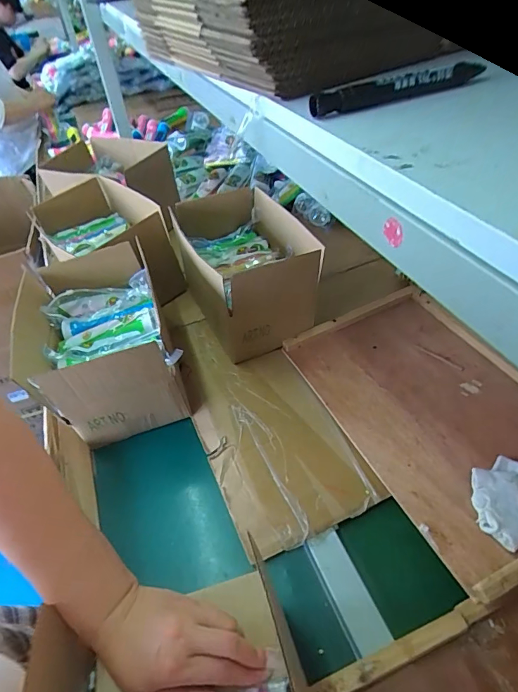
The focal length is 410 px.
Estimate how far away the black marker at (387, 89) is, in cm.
28.6
